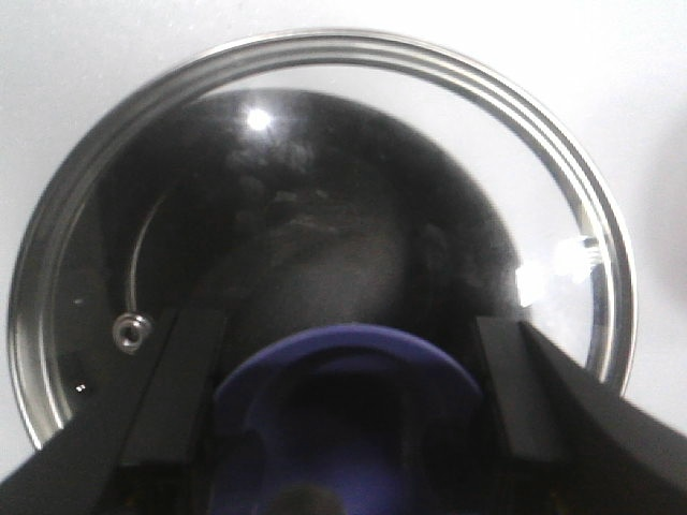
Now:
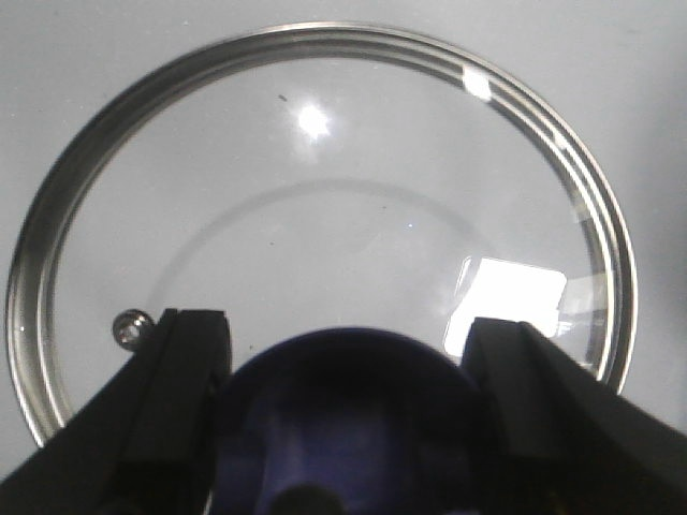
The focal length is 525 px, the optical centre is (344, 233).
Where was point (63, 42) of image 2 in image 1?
out of view
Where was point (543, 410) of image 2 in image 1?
on the gripper
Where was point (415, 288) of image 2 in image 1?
out of view
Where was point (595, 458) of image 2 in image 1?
on the gripper
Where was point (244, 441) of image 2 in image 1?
on the gripper
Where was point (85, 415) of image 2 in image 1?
on the gripper
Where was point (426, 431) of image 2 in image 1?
on the gripper
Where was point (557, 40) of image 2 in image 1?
out of view
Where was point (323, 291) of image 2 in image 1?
out of view
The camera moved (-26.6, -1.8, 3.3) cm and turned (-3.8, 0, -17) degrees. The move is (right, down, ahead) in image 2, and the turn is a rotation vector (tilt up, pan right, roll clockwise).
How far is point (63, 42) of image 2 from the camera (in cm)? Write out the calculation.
In image 1: out of view, so can't triangulate
Depth ≈ 19.9 cm
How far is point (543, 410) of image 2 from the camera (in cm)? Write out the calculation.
In image 1: it moves with the camera, so can't triangulate
Depth ≈ 8.6 cm
